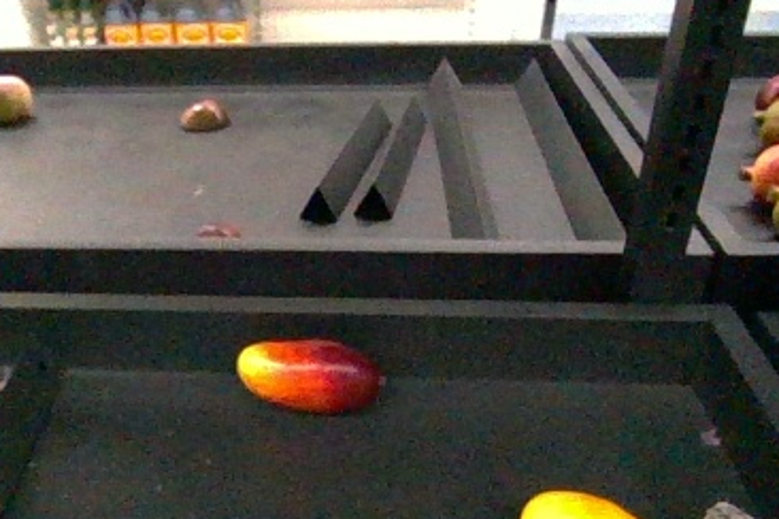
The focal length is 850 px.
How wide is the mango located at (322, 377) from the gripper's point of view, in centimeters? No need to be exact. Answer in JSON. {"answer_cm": 7}
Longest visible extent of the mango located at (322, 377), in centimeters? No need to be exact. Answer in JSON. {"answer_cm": 13}
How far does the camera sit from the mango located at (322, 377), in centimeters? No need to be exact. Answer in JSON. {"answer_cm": 75}
